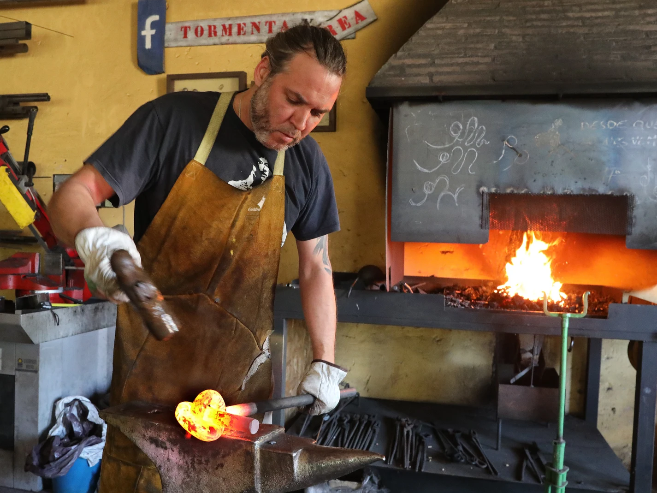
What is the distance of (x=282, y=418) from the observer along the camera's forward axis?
2.73 m

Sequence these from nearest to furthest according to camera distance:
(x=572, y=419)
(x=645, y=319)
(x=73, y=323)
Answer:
(x=645, y=319) → (x=73, y=323) → (x=572, y=419)

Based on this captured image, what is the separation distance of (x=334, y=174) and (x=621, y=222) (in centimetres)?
170

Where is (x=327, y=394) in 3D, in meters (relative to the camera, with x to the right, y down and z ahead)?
(0.00, 0.47, 1.72)

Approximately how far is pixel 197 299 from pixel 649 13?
108 inches

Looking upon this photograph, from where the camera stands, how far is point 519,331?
261 cm

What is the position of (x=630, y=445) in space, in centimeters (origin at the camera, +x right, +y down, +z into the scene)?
(193, 128, 359)

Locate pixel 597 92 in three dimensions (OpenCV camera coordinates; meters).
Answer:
(1.30, -0.75, 2.71)

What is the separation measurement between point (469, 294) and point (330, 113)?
1467mm

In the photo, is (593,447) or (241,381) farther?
(593,447)

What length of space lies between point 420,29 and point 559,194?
1167mm

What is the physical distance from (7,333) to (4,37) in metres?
2.22

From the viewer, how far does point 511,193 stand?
2.84 metres

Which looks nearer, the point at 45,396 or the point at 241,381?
the point at 241,381

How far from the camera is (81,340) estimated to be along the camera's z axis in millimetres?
3111

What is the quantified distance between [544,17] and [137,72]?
2663 mm

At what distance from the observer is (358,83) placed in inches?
141

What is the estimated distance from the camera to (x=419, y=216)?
2920mm

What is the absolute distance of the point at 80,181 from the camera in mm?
1340

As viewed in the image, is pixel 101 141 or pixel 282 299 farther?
pixel 101 141

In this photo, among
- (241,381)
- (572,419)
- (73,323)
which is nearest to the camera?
(241,381)

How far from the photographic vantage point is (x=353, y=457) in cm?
115

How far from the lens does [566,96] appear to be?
109 inches
